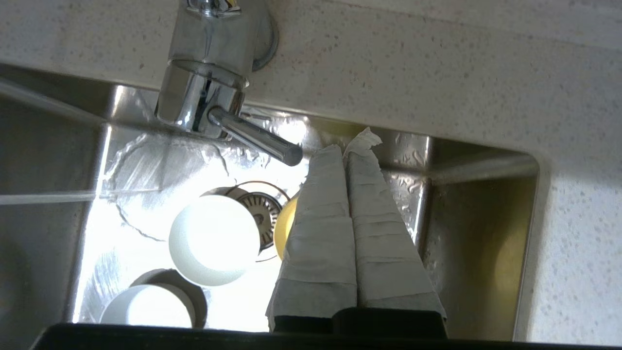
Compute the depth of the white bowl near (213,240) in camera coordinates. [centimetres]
44.4 centimetres

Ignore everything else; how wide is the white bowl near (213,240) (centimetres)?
12.1 centimetres

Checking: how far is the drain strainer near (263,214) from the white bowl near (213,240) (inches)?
3.1 inches

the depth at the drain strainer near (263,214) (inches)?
17.6 inches

